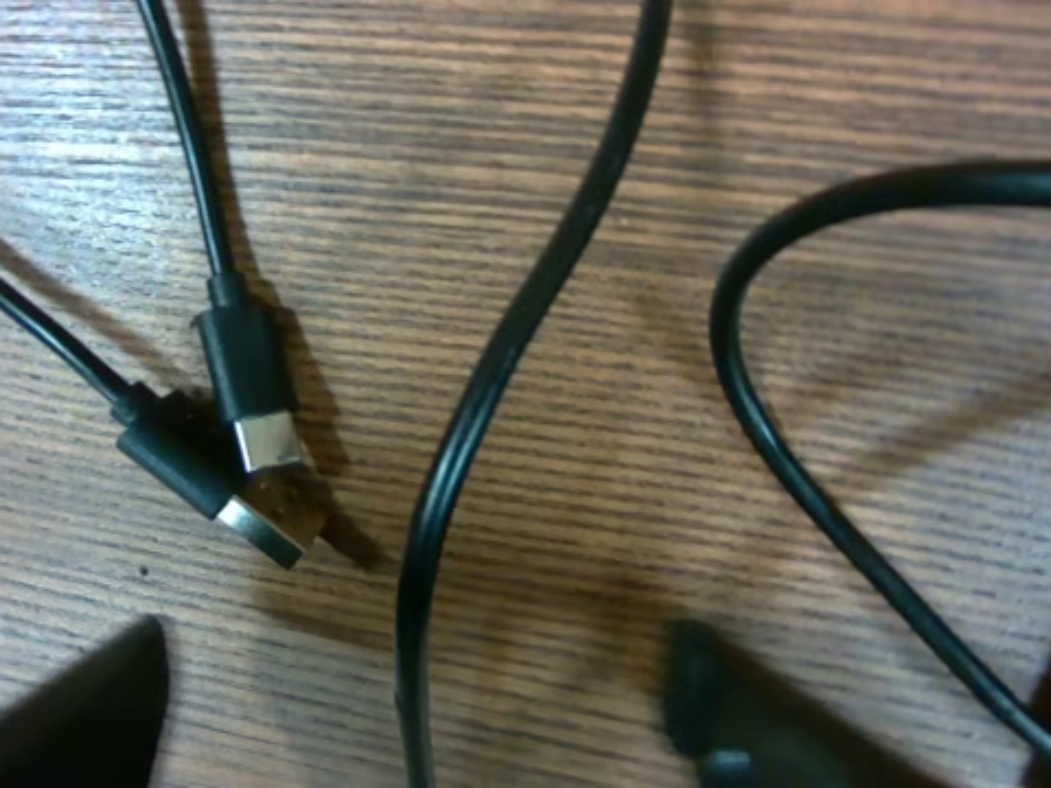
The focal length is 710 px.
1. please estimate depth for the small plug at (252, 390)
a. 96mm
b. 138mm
a. 96mm
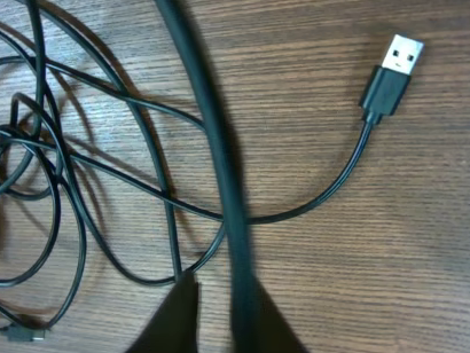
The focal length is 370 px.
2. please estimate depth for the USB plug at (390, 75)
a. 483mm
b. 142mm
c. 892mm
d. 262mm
b. 142mm
